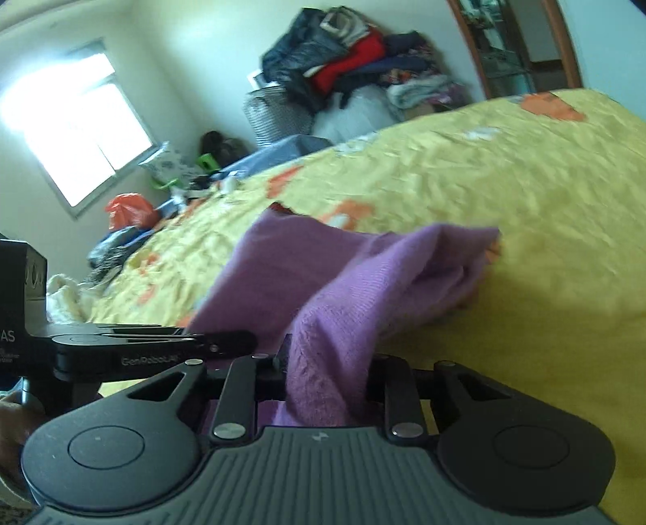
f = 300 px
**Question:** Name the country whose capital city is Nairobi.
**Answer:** Nairobi is the capital of Kenya.

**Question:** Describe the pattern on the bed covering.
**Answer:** It is yellow with scattered orange and pale patches that look like a printed design.

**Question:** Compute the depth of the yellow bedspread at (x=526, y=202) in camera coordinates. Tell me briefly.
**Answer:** Depth: 24.4 centimeters.

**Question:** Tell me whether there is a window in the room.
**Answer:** Yes, there is.

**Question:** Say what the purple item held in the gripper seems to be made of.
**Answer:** Soft fabric

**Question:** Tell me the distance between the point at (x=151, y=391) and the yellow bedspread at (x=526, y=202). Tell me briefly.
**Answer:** About 31.6 centimeters, straight-line.

